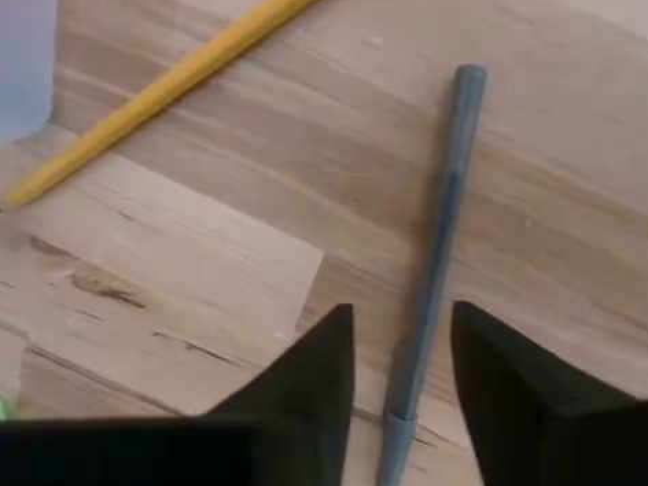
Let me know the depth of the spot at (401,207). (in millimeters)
132 mm
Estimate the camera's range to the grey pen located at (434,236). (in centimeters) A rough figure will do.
13 cm
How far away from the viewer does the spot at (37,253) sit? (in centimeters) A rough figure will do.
18 cm
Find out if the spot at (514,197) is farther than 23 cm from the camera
No
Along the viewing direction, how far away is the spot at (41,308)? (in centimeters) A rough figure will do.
18 cm
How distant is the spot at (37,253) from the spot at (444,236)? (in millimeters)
152 mm
